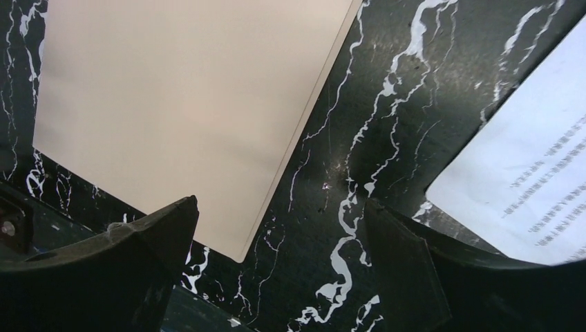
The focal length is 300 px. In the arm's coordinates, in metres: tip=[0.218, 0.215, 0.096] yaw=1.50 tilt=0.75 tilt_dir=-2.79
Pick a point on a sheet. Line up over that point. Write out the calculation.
Sheet: pixel (509, 188)
Going straight down, the gripper lands at: (321, 171)
Gap right in the image ≈ 0.122 m
Gap up in the image ≈ -0.002 m
Image right, in the arm's axes = (cos(yaw), sin(yaw)) = (cos(1.50), sin(1.50)) = (0.071, 0.997)
Image up, in the arm's axes = (-sin(yaw), cos(yaw)) = (-0.997, 0.071)
Move = gap right × image right + gap up × image up = 0.122 × (0.071, 0.997) + (-0.002) × (-0.997, 0.071) = (0.011, 0.121) m
New position = tip + move = (0.218, 0.215) + (0.011, 0.121) = (0.229, 0.336) m
Distance to move = √(0.011² + 0.121²) = 0.121 m
Lined up before the move (within 0.02 m)? 0.121 ≥ 0.02, so no
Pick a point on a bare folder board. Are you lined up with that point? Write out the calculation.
Bare folder board: pixel (182, 79)
Going straight down, the gripper lands at: (321, 171)
Gap right in the image ≈ -0.117 m
Gap up in the image ≈ 0.071 m
Image right, in the arm's axes = (cos(yaw), sin(yaw)) = (cos(1.50), sin(1.50)) = (0.071, 0.997)
Image up, in the arm's axes = (-sin(yaw), cos(yaw)) = (-0.997, 0.071)
Move = gap right × image right + gap up × image up = -0.117 × (0.071, 0.997) + 0.071 × (-0.997, 0.071) = (-0.079, -0.112) m
New position = tip + move = (0.218, 0.215) + (-0.079, -0.112) = (0.139, 0.103) m
Distance to move = √((-0.079)² + (-0.112)²) = 0.137 m
Lined up (within 0.02 m)? 0.137 ≥ 0.02, so no
